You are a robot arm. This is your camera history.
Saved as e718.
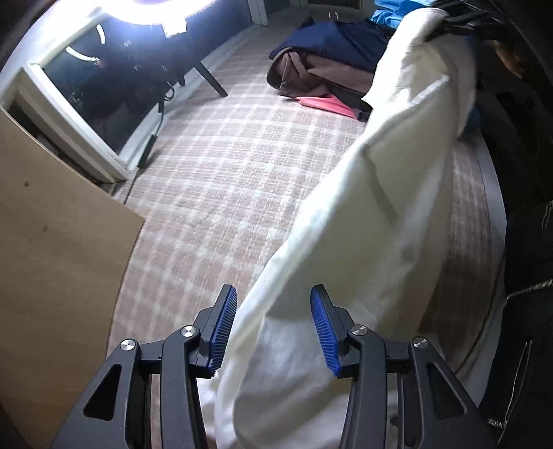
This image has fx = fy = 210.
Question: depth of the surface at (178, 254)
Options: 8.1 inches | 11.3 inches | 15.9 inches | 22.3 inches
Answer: 11.3 inches

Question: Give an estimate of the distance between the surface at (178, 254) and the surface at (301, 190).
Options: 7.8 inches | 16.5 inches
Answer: 7.8 inches

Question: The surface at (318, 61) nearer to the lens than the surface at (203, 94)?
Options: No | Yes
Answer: Yes

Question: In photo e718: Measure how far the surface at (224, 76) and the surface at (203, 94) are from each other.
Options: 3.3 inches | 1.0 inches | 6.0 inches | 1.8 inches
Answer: 3.3 inches

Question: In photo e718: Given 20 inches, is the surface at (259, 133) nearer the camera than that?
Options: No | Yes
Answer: Yes

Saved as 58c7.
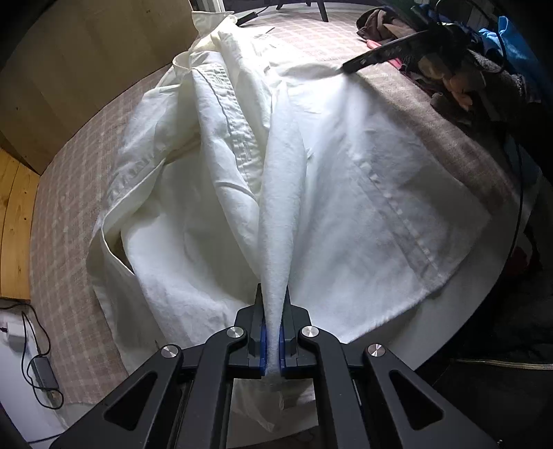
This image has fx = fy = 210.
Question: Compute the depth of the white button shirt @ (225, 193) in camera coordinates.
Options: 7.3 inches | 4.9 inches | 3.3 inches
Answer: 4.9 inches

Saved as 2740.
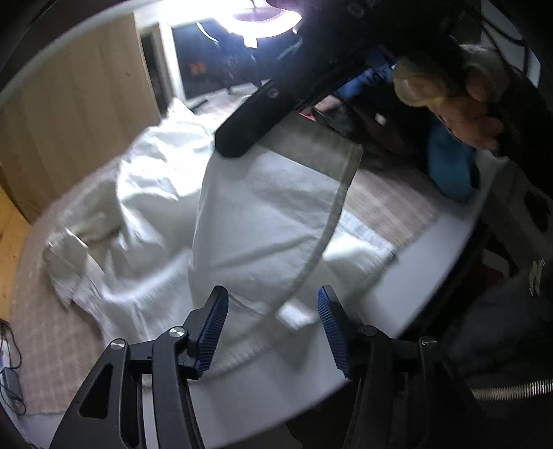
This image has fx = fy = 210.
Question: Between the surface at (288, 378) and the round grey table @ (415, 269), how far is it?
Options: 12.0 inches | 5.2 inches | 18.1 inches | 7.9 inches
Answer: 7.9 inches

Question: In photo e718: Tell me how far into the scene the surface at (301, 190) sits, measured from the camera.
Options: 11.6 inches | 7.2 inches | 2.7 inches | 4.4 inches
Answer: 11.6 inches

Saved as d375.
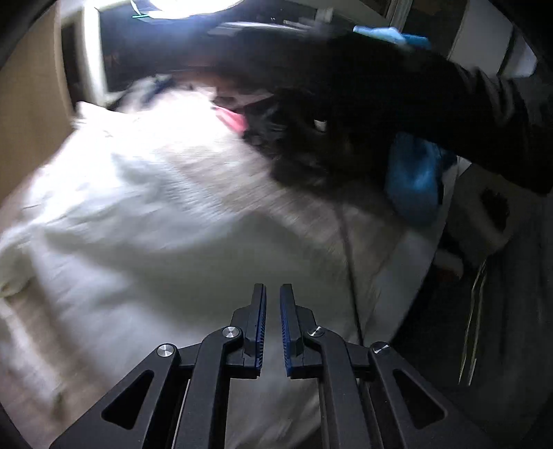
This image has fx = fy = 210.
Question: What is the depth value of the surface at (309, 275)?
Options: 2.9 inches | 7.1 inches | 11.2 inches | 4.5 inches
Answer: 7.1 inches

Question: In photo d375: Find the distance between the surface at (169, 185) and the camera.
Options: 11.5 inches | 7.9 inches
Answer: 7.9 inches

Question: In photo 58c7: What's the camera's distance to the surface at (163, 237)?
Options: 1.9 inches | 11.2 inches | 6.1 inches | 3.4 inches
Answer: 6.1 inches

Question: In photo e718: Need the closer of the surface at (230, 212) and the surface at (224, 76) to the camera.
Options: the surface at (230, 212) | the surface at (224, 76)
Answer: the surface at (230, 212)

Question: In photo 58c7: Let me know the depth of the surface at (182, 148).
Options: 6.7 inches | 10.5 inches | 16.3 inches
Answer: 6.7 inches

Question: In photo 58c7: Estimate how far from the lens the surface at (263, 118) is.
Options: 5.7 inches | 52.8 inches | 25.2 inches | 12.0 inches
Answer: 5.7 inches

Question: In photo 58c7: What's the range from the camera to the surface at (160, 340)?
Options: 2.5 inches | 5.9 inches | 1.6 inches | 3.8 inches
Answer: 5.9 inches

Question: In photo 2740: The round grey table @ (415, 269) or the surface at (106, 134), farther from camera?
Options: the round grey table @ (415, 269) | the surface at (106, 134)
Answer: the surface at (106, 134)

